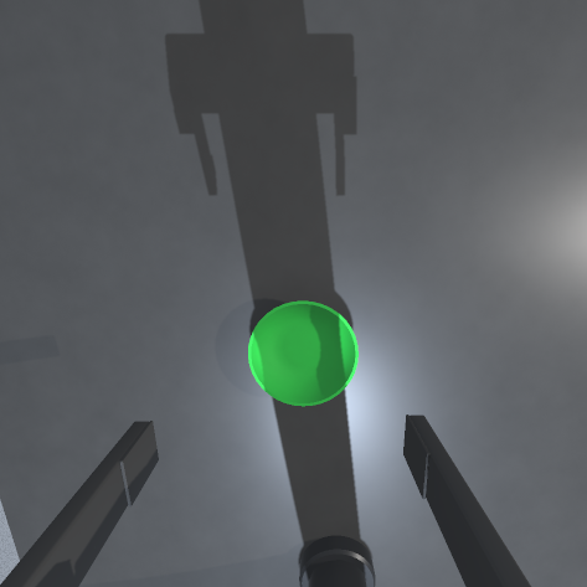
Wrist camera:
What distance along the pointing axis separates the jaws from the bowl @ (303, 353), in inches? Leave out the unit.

7.6

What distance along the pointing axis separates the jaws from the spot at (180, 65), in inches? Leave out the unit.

8.7

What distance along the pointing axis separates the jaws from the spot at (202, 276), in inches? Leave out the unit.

8.2

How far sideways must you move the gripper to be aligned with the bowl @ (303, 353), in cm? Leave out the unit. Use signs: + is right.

1.1

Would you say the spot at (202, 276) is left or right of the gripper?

left

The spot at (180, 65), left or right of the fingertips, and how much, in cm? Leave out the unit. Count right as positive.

-10.2

